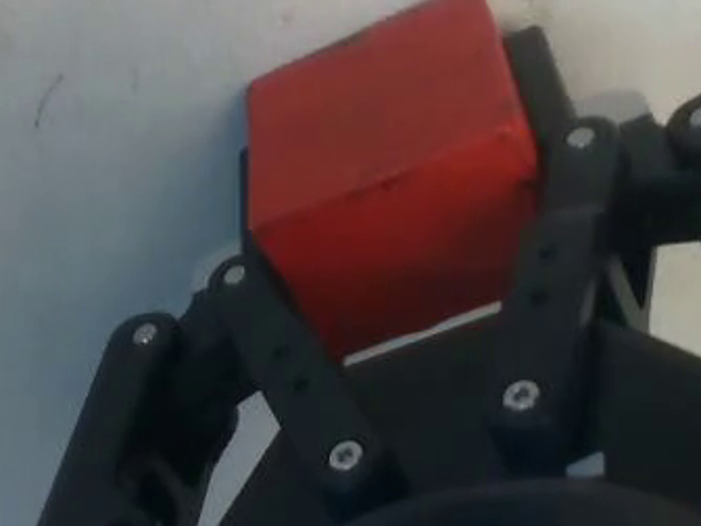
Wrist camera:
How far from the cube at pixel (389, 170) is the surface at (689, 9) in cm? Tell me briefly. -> Just about 8.3cm.
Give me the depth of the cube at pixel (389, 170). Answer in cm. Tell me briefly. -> 21.2cm, roughly.
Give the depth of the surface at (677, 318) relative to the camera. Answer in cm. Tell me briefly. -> 30.6cm.
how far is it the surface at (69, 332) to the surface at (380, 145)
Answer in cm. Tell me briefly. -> They're about 10.2cm apart.
